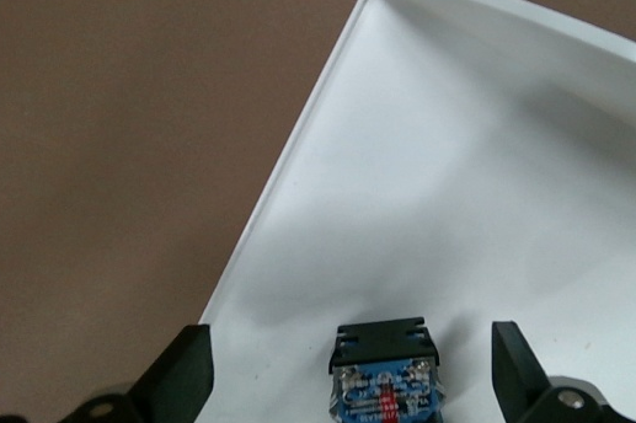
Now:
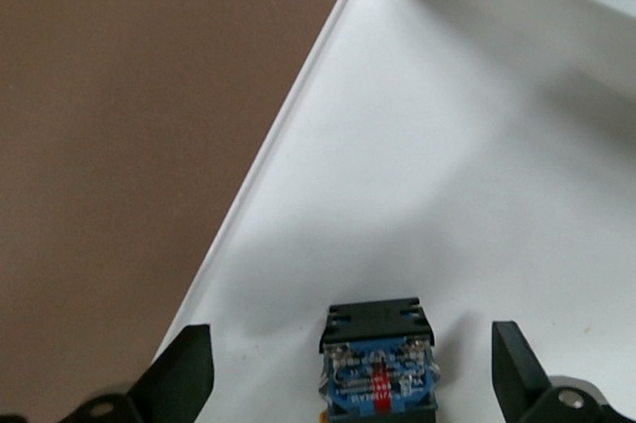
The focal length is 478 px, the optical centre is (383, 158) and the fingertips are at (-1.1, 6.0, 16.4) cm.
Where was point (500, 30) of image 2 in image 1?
[492, 54]
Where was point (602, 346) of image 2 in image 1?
[602, 355]
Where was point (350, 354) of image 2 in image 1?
[358, 376]
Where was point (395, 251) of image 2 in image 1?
[397, 263]
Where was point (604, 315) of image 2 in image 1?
[603, 326]
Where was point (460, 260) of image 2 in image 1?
[458, 266]
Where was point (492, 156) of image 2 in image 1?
[481, 166]
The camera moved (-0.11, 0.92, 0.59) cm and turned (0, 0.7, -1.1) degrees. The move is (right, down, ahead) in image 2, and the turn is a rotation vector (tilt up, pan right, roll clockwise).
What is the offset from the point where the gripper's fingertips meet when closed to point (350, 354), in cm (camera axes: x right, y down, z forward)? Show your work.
Same point in image 1: (358, 376)
Lens distortion: small
Without the rotation = (358, 376) rotated by (0, -0.7, 1.1) degrees = (348, 376)
Shift in y = 376 - 354 = 22 px
Pixels from centre = 376 - 158 = 218 px
Depth = (focal length * move down - pixels from centre * move ahead) / shift = (478 * 0.92 - 218 * 0.59) / 22 = (439.76 - 128.62) / 22 = 311.14 / 22 = 14.1 cm
Right of the camera = (x - centre x) * depth / focal length = (350 - 383) * 14.1 / 478 = -1.0 cm
Down from the camera = (y - centre y) * depth / focal length = (354 - 158) * 14.1 / 478 = 5.8 cm
From the fingertips = (right, down, depth) - fingertips = (-1.0, 5.8, 14.1) - (-1.1, 6.0, 16.4) = (0.1, -0.2, -2.3) cm
Is that point where the fingertips would close? yes
